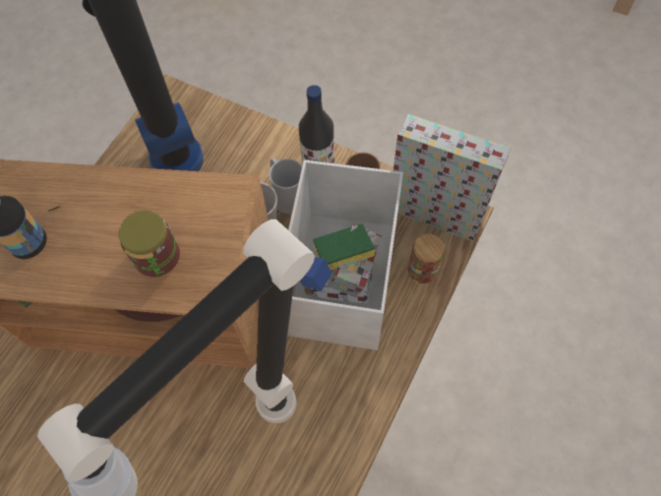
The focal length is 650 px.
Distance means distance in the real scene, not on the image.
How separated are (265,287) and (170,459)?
0.646 meters

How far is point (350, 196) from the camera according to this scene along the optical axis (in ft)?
4.572

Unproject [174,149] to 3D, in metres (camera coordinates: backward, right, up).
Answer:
(-1.456, -0.355, 0.225)

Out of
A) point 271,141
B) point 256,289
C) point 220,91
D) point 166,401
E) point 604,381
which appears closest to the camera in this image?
point 256,289

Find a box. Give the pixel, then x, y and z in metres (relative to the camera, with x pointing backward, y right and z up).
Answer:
(447,175), at (-1.287, 0.229, 0.142)

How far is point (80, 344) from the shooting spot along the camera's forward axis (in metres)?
1.360

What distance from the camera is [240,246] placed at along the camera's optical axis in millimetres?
1122

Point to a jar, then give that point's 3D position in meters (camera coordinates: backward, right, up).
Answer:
[426, 258], at (-1.312, 0.192, -0.021)

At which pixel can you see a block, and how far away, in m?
(317, 275), 1.218 m

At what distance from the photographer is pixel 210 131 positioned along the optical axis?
1.613m

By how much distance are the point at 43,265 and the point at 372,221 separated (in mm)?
709

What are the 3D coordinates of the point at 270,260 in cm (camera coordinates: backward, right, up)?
(-77.7, -7.2, -1.5)

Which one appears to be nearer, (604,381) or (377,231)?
(377,231)

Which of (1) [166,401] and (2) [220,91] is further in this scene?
(2) [220,91]

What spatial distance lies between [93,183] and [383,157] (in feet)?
5.415

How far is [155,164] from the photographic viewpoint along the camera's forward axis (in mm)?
1530

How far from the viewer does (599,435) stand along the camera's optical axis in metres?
2.180

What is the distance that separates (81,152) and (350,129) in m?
1.161

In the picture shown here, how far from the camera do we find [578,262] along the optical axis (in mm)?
2456

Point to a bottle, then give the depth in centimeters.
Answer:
(316, 130), 135.0 centimeters

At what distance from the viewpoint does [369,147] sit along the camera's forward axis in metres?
2.704
